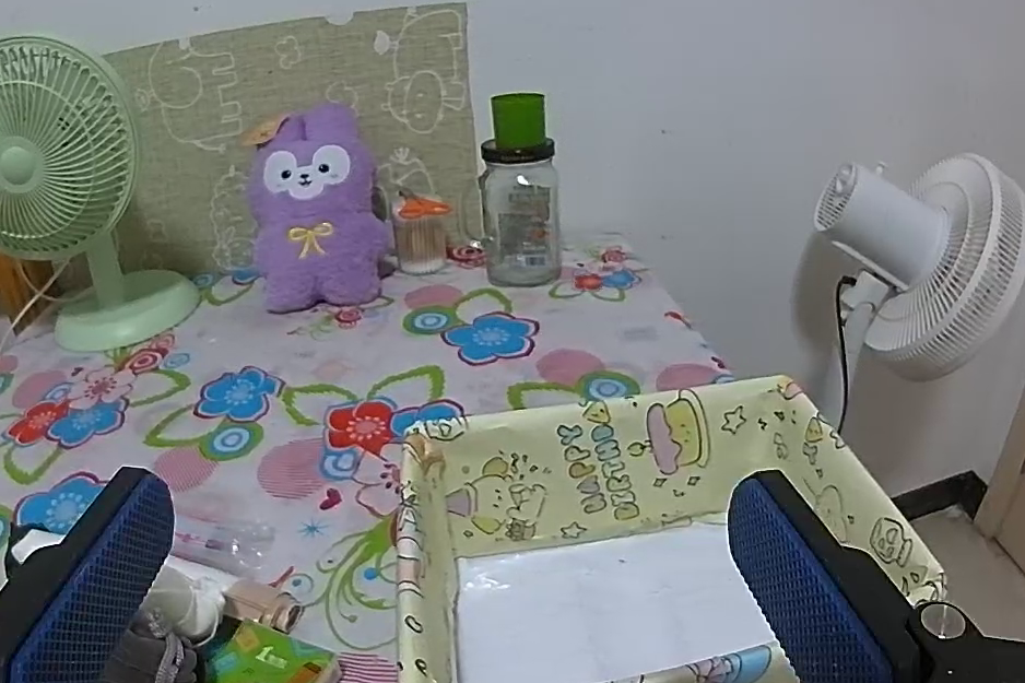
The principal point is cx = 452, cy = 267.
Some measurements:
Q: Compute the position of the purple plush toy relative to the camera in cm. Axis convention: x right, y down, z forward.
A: (-12.2, -4.1, 64.9)
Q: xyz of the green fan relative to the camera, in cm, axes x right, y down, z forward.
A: (-35.9, -13.7, 48.8)
